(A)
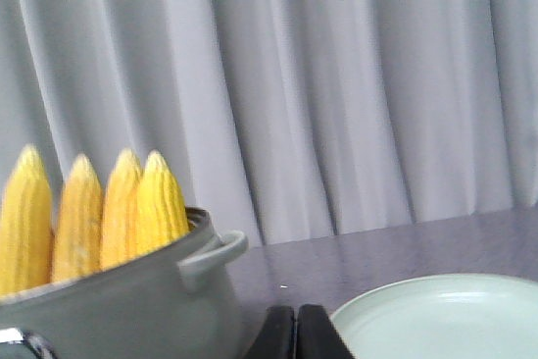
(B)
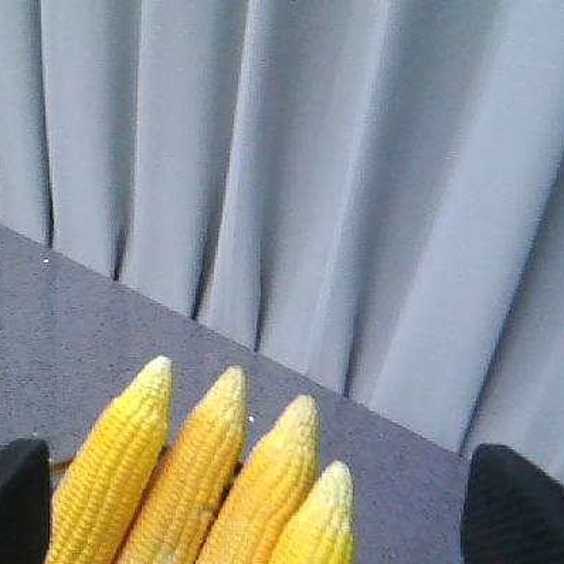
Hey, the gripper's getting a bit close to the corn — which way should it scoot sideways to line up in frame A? left
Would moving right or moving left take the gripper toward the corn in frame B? left
